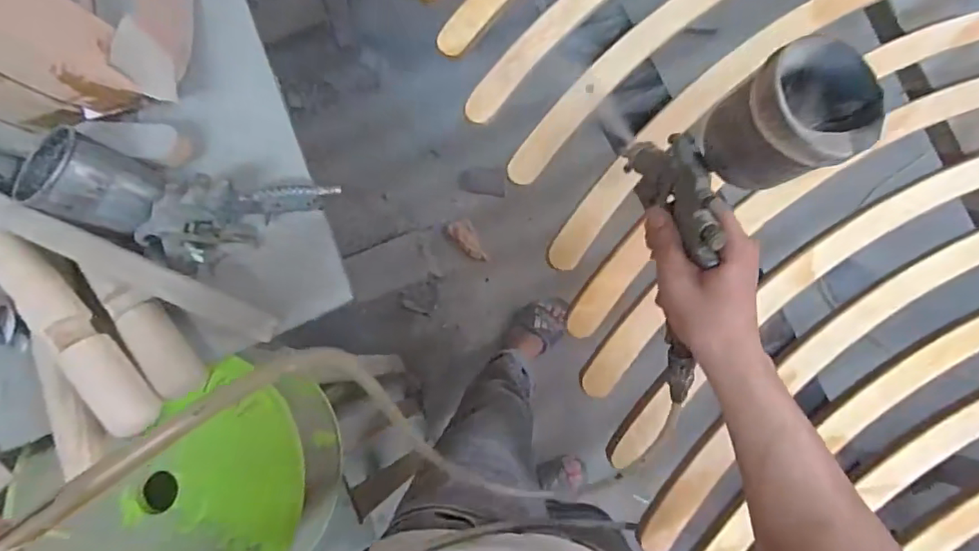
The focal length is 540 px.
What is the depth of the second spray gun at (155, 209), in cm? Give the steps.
Opposite edges: (37, 147), (318, 209)
True span: about 29.2 cm
Span in pixels = sqrt((318 - 37)^2 + (209 - 147)^2) = 288 px
Depth = focal length * true span / span in pixels = 540 * 29.2 / 288 = 54.8 cm
